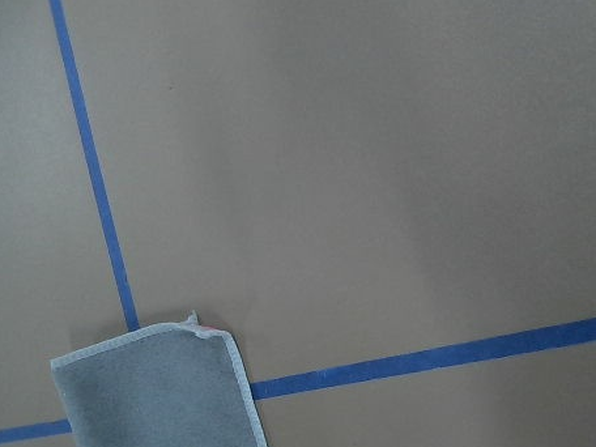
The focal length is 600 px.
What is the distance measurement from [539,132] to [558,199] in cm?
3.1

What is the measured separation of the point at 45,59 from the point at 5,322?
0.192 metres

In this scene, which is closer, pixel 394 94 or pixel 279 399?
pixel 394 94

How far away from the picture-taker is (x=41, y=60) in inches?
16.51

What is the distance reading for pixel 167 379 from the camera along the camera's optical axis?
36.9 centimetres

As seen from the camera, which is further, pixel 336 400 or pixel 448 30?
pixel 336 400

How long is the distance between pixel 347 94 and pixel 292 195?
0.060m

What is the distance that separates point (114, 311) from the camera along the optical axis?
0.392m

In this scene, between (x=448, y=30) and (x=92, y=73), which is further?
(x=92, y=73)

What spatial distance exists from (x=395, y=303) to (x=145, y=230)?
0.167 metres

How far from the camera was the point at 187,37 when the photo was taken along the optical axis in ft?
1.191

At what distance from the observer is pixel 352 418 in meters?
0.315

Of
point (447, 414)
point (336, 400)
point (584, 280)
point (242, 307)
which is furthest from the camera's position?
point (242, 307)

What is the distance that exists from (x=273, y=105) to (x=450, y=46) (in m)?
0.098

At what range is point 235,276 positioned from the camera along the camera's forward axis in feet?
1.142

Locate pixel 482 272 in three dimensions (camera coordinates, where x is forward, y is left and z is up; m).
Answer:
(0.286, -0.087, -0.023)

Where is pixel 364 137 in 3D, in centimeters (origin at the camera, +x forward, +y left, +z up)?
(31.3, -3.4, 4.4)

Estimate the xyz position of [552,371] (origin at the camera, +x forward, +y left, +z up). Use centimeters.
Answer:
(27.2, -11.5, -6.7)

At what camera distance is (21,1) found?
42.7 centimetres

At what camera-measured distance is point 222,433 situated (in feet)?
1.151

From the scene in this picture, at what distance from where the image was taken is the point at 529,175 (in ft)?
0.907

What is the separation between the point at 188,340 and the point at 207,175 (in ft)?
0.328

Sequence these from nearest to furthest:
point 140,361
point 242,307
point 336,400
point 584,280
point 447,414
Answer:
point 584,280, point 447,414, point 336,400, point 242,307, point 140,361
